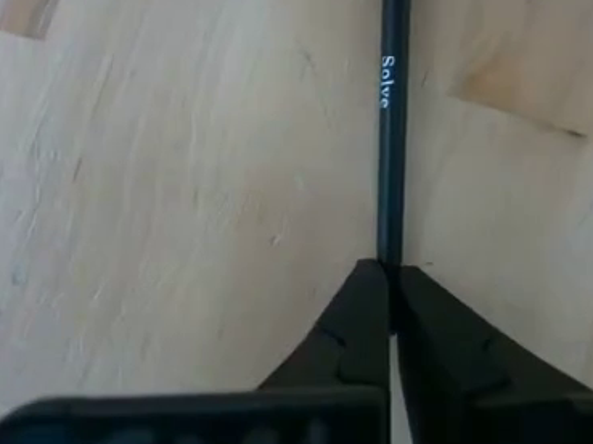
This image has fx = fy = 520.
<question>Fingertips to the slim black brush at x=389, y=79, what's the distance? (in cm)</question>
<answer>4.8</answer>
